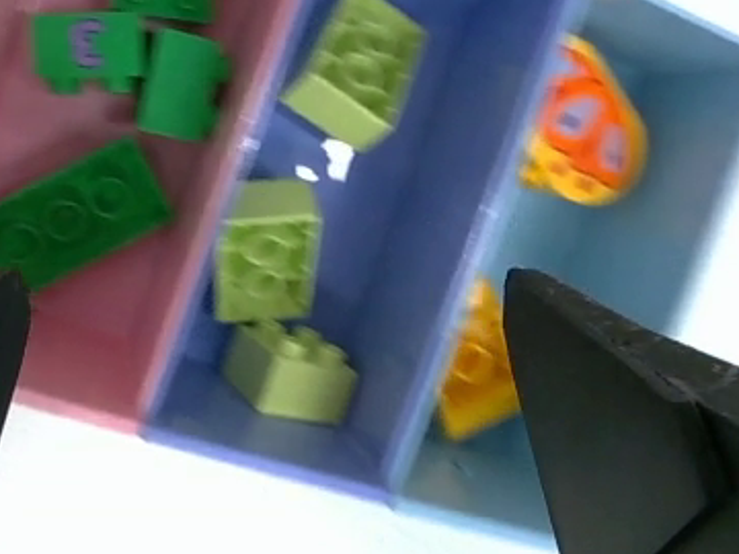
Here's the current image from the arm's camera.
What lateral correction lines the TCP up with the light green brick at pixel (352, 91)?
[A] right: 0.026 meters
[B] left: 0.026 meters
[A]
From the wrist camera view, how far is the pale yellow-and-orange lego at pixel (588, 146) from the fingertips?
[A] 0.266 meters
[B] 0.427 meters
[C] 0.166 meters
[C]
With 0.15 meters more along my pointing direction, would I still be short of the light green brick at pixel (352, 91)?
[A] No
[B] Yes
[A]
